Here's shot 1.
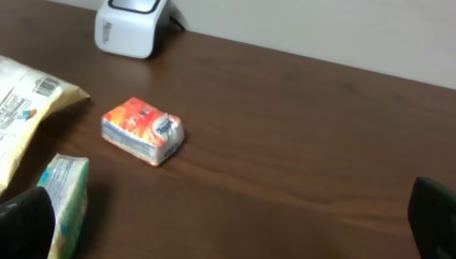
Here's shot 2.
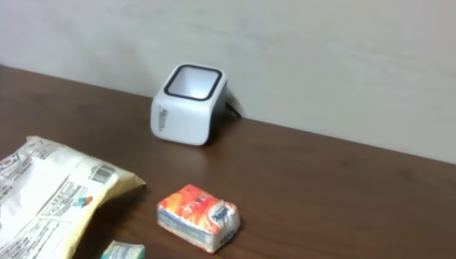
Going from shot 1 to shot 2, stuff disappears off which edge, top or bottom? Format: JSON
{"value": "bottom"}
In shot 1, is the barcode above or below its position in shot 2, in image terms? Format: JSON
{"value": "above"}
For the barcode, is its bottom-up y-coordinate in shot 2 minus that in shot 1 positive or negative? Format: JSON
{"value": "negative"}
